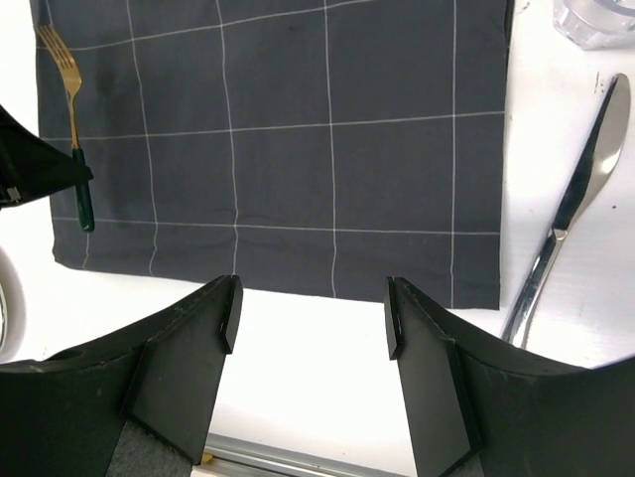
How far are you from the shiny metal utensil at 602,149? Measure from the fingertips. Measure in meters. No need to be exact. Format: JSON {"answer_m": 0.24}
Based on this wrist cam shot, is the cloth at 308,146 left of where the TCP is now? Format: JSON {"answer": true}
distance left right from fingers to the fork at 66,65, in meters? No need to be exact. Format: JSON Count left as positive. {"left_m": 0.25}
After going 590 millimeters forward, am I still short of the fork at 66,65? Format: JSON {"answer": false}
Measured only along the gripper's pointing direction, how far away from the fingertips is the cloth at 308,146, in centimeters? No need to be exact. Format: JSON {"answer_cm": 19}
